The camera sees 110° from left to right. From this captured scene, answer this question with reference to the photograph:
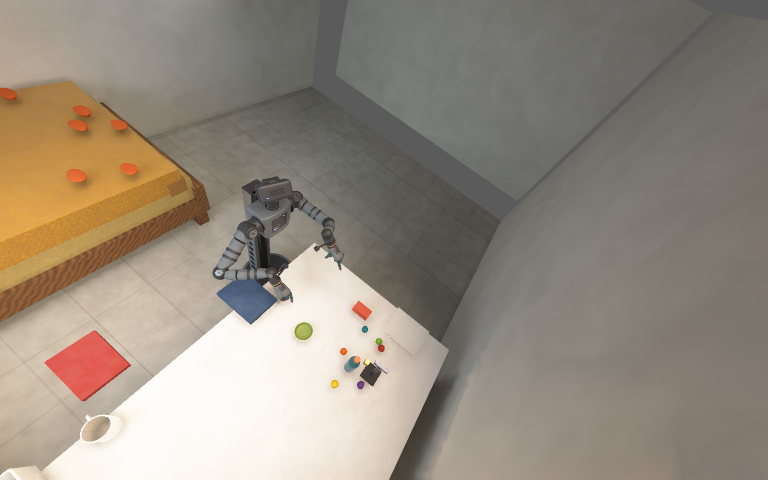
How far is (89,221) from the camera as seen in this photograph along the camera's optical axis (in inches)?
70.89

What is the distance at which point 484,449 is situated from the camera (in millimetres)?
1173

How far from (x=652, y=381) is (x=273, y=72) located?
4.78 m

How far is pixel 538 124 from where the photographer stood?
3.85 meters

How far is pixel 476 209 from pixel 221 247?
11.248 feet

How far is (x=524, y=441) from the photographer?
3.338ft

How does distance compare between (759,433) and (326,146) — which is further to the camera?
(326,146)

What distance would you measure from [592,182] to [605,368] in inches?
66.85

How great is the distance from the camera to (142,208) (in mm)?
2065

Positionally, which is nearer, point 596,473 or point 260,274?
point 596,473

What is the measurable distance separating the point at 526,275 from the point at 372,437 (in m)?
1.49

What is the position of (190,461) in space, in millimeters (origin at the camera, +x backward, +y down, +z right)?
(-1214, 996, -870)

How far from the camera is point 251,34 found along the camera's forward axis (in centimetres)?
325.8

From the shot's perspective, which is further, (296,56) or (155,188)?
(296,56)

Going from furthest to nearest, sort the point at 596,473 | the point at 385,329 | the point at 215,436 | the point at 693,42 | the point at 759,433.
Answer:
the point at 693,42 > the point at 385,329 > the point at 215,436 > the point at 596,473 > the point at 759,433

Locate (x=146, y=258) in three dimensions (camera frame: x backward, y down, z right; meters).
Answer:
(-2.334, 0.160, -2.053)

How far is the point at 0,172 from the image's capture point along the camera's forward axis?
1.68 meters

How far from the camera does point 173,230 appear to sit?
2.54 meters

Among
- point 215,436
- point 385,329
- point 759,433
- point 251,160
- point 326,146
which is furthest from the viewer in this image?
point 326,146

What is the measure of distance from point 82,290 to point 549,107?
17.405 feet

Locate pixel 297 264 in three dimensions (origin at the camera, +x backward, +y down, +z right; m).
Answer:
(-1.906, 0.173, -0.611)

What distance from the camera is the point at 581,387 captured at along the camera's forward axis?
3.147 ft

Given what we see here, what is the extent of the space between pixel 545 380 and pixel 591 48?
3869mm
